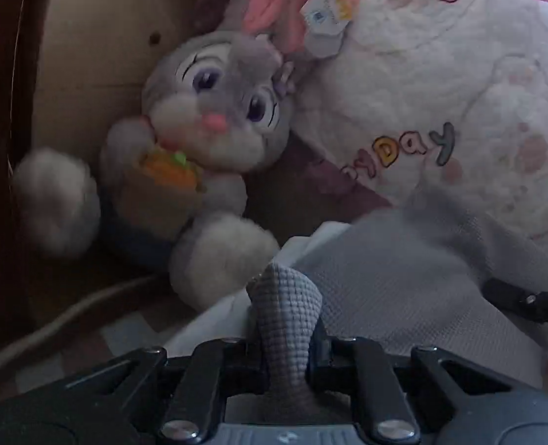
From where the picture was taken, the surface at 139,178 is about 14 in away.
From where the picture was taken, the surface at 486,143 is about 15 in away.
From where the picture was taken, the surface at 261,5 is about 17 in away.
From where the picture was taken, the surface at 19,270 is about 9 in away.
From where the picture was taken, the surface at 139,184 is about 14 in away.
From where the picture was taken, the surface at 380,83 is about 17 in away.
